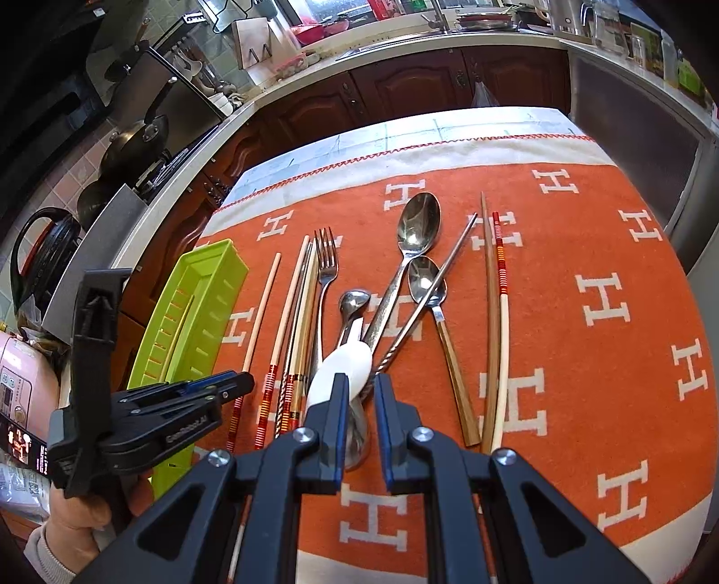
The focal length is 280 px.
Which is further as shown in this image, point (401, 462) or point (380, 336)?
point (380, 336)

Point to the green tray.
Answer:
(198, 306)

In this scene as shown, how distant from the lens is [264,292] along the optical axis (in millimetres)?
274

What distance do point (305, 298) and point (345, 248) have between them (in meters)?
0.066

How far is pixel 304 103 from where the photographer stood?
2.382 feet

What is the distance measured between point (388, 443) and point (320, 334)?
6.10 inches

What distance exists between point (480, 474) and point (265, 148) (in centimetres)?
101.7

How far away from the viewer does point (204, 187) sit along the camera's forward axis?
0.567 m

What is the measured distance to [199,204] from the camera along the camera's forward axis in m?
0.557

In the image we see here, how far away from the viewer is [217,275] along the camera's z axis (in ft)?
0.861

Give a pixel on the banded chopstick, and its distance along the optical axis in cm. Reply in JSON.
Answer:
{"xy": [255, 334], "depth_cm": 25.3}

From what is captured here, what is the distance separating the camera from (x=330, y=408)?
96 millimetres

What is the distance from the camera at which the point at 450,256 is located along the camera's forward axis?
0.690ft

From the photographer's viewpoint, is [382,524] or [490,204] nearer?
[382,524]

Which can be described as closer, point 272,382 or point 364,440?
point 364,440

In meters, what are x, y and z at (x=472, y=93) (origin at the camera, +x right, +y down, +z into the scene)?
(0.363, -0.696, 0.626)

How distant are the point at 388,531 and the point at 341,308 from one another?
0.573 ft

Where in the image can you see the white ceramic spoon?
(346, 369)

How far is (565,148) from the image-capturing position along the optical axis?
23.6 cm

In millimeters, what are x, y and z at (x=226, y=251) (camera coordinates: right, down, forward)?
(-147, -64, 273)
